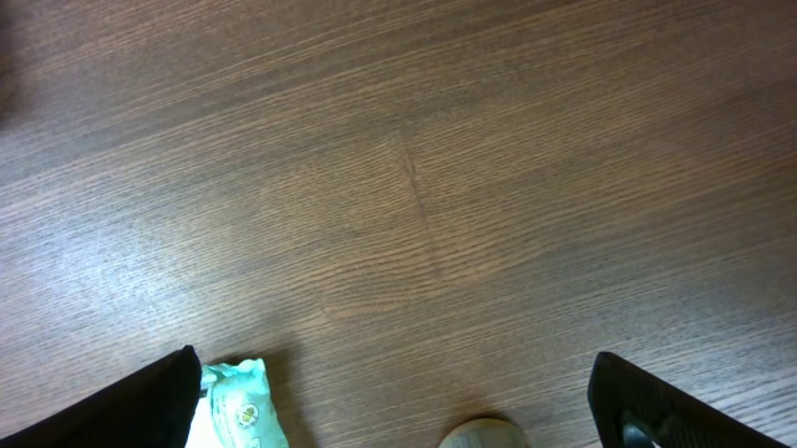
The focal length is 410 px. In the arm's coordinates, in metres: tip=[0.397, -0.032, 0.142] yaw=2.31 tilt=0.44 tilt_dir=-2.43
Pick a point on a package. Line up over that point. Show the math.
Package: pixel (233, 423)
Spot straight below the gripper: (392, 283)
Offset right in the picture ≈ -0.083 m
Offset up in the picture ≈ -0.070 m
Picture right, in the arm's axes = (cos(yaw), sin(yaw)) = (cos(2.31), sin(2.31)) = (-0.674, 0.739)
Picture up, in the arm's axes = (-sin(yaw), cos(yaw)) = (-0.739, -0.674)
Move = offset right × picture right + offset up × picture up = -0.083 × (-0.674, 0.739) + (-0.070) × (-0.739, -0.674) = (0.108, -0.014) m
New position = tip + move = (0.397, -0.032) + (0.108, -0.014) = (0.505, -0.046) m
Length of the move = √(0.108² + (-0.014)²) = 0.109 m
Lined up before the move (within 0.02 m)? 0.109 ≥ 0.02, so no
